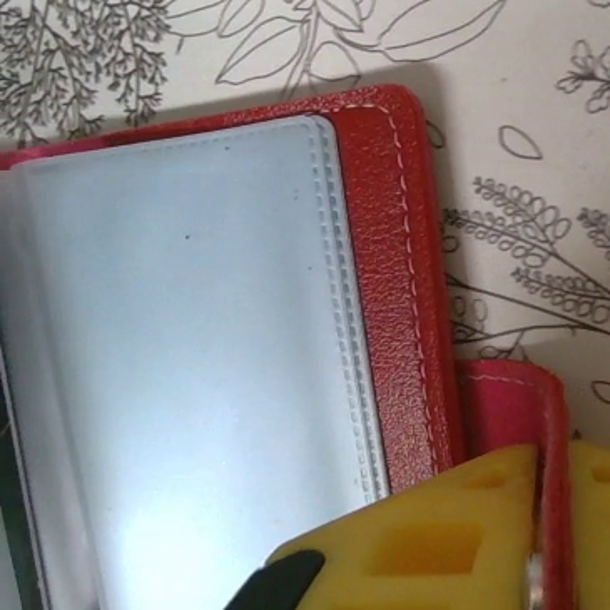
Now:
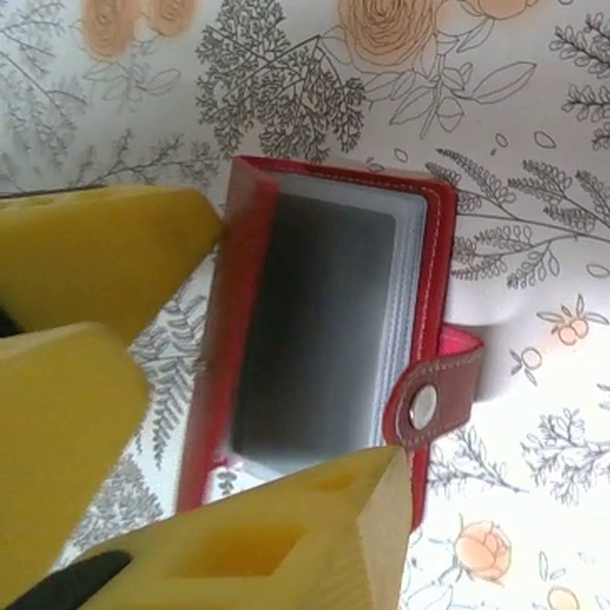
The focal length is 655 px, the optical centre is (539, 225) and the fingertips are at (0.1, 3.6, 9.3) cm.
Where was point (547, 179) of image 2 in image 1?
[521, 218]
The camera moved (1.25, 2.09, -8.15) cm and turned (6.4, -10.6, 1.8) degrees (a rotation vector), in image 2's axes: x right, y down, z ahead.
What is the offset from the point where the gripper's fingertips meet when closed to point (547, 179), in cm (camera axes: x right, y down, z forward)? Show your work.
Match in image 1: (521, 218)
Lens distortion: small
Corrected for the turn = (521, 218) rotated by (-6.4, 10.6, -1.8) degrees = (644, 291)
Shift in y = 291 - 179 = 112 px
Pixels from centre = 291 - 225 = 66 px
Depth = (focal length × move down - pixels from centre × move ahead) / shift = (655 × 2.09 - 66 × (-8.15)) / 112 = (1368.95 - (-537.9)) / 112 = 1906.85 / 112 = 17.0 cm
Right of the camera = (x - centre x) × depth / focal length = (547 - 539) × 17.0 / 655 = 0.2 cm
Down from the camera = (y - centre y) × depth / focal length = (179 - 225) × 17.0 / 655 = -1.2 cm
Offset = (right, down, depth) - fingertips = (0.2, -1.2, 17.0) - (0.1, 3.6, 9.3) = (0.1, -4.8, 7.7) cm
If I closed now, would that point be between the fingertips? no
